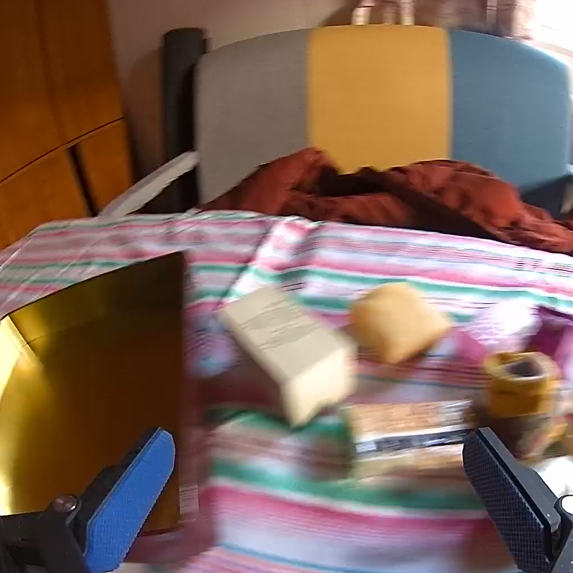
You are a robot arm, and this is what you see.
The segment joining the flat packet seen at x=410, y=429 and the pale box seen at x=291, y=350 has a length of 3.6 in.
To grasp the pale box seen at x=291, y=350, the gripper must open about 2.1 in.
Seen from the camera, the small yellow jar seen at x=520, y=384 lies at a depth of 7.5 in.
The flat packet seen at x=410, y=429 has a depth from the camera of 8.2 in.
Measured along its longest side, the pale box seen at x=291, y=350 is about 4.2 in.
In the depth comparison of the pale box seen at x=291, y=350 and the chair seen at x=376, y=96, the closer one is the pale box.
